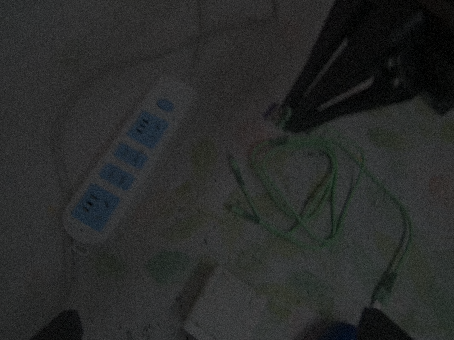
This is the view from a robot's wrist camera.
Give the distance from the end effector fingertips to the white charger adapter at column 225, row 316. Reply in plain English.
16.4 cm away.
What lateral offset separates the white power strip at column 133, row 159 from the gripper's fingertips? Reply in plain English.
Around 9.1 cm left.
